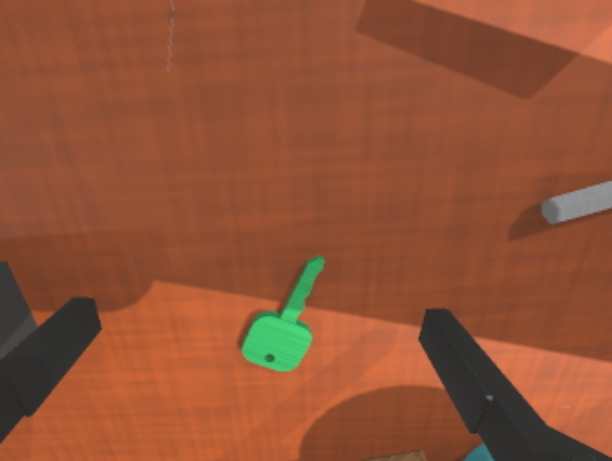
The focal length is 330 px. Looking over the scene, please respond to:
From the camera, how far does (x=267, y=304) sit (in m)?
0.114

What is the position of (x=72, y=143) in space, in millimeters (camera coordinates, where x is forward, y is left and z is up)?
(91, 68, 25)

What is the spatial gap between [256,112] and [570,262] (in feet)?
0.369

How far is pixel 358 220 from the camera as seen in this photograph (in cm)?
10.5

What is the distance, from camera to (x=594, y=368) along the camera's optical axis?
134 millimetres

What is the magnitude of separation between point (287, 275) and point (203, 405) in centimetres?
7.2

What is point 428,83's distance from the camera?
93mm

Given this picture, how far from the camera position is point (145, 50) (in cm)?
8.5

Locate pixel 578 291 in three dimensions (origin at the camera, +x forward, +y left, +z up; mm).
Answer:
(121, -93, -22)

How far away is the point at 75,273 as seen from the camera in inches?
4.12

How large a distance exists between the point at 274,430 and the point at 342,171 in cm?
11.6

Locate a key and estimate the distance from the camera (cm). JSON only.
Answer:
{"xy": [284, 330], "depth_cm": 11.4}

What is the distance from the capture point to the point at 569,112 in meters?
0.099

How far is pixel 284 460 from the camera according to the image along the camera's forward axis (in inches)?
5.72
